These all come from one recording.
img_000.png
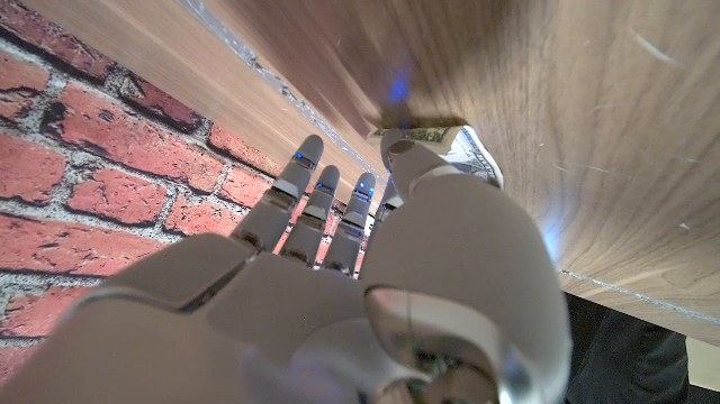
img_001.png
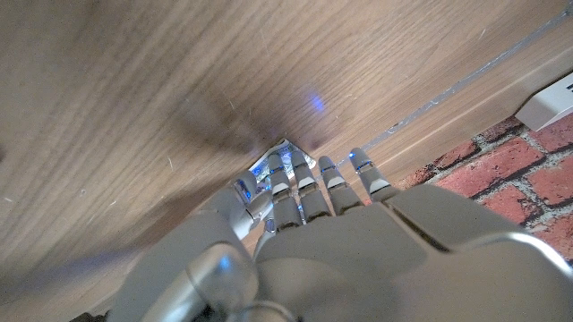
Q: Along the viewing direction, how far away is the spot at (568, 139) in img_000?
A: 10.8 cm.
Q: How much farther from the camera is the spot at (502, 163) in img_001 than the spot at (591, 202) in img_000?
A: 23.4 cm.
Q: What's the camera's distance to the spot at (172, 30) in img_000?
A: 16.3 cm.
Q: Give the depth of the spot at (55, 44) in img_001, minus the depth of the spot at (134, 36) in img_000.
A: -11.6 cm.
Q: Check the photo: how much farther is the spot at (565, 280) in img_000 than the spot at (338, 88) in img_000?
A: 23.0 cm.
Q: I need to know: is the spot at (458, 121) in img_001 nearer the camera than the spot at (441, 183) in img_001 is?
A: Yep.
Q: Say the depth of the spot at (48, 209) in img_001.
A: 14.4 cm.
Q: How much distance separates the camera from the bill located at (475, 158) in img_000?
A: 14.1 cm.
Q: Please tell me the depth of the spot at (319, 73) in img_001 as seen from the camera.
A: 14.1 cm.
